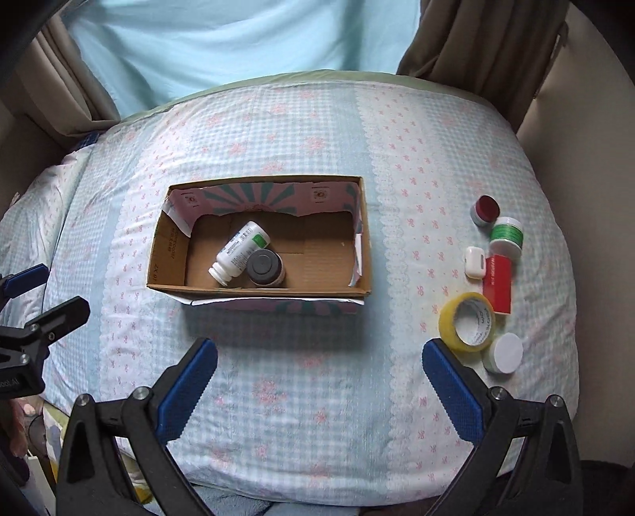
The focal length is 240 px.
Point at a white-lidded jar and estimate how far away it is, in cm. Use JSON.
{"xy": [230, 264], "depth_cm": 35.2}
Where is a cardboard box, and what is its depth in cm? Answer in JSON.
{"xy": [314, 219], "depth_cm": 41.0}
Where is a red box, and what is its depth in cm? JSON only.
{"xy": [497, 282], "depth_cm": 33.3}
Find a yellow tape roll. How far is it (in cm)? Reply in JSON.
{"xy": [466, 319], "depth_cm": 35.7}
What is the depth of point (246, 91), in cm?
52.6
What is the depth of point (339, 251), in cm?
39.6
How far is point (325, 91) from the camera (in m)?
0.51
